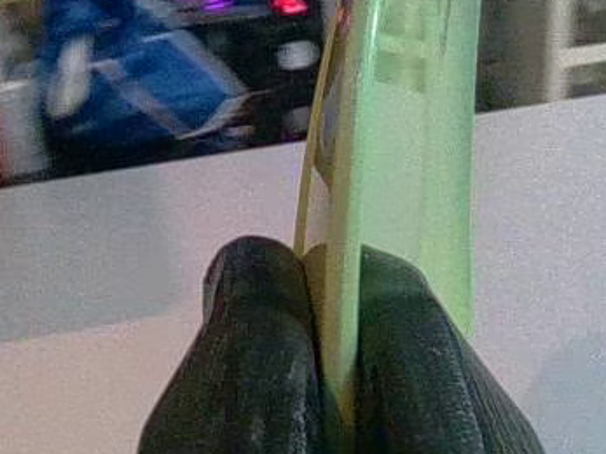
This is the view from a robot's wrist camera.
> Estimate the distance from the camera to the spot at pixel (119, 178). In cm, please. No need to be exact.
about 82 centimetres
> Compare the depth of the spot at pixel (180, 68) and the spot at pixel (161, 405); which is closer to the camera?
the spot at pixel (161, 405)
> What depth would a depth sensor at the camera report for the spot at pixel (165, 149) in cm? No need to be exact.
about 96 centimetres
> Range to the spot at pixel (271, 327) in cm? No need to be exact.
about 7 centimetres
> Depth check: is the spot at pixel (163, 37) in front of the spot at pixel (556, 355) from the camera's point of view? True or false?
false
> How much is the distance from the spot at pixel (161, 405) to the spot at pixel (163, 37) in cm? No need to be exact.
about 96 centimetres
